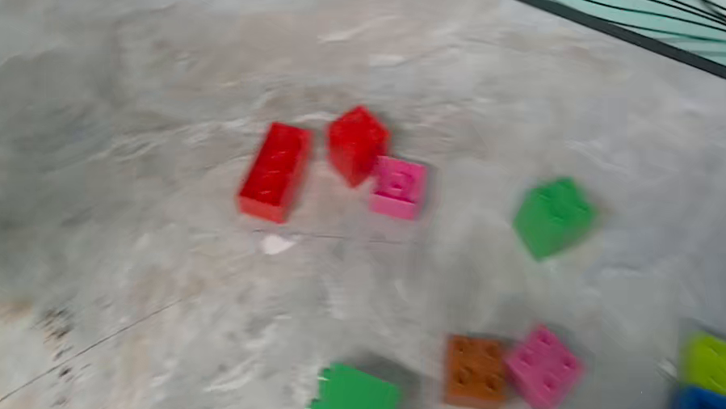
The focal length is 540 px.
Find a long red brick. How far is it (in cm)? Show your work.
Location: (275, 171)
Endpoints: (258, 217), (292, 126)
Apparent size = √((292 - 258)² + (217 - 126)²) = 97 px
Physical size ≈ 6.7 cm
Depth = focal length × physical size / apparent size = 540 × 6.7 / 97 = 37.3 cm
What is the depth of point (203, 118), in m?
0.422
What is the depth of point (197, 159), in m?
0.400
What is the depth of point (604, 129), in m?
0.435
